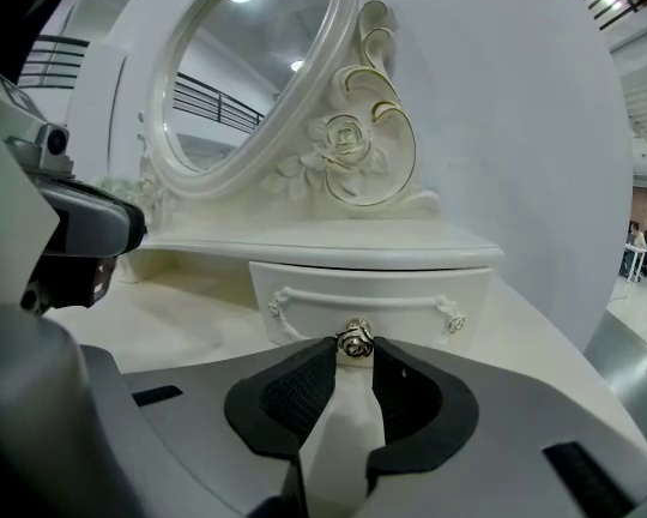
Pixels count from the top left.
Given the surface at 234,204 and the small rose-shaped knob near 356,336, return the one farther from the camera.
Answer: That's the surface at 234,204.
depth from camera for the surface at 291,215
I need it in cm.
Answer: The depth is 25.2cm.
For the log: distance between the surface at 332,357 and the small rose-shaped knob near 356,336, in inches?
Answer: My estimate is 0.7in.
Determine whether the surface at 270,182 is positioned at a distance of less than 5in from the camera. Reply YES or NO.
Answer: NO
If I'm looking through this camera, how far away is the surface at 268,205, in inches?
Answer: About 10.2in.
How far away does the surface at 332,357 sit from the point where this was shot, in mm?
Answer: The depth is 97mm.
